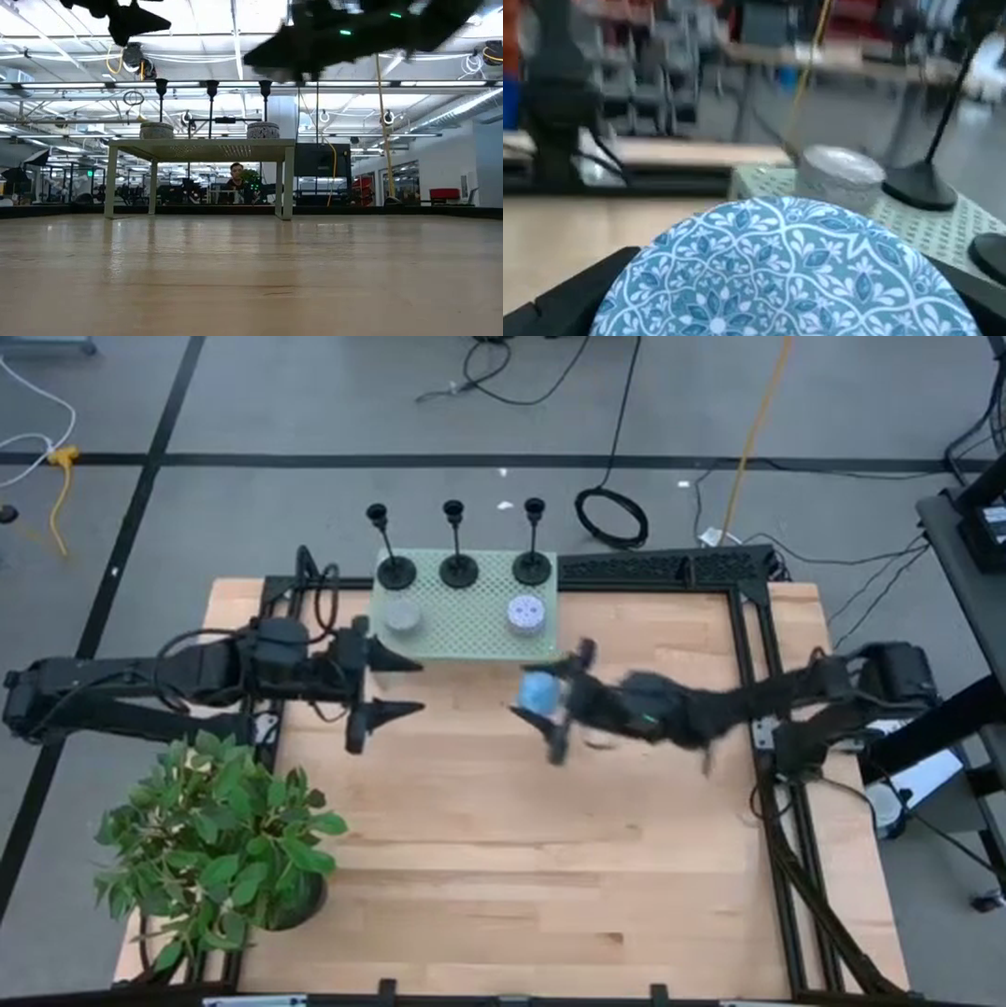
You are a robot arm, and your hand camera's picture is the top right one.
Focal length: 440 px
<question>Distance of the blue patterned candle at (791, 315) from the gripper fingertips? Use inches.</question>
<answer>Approx. 1.7 inches</answer>
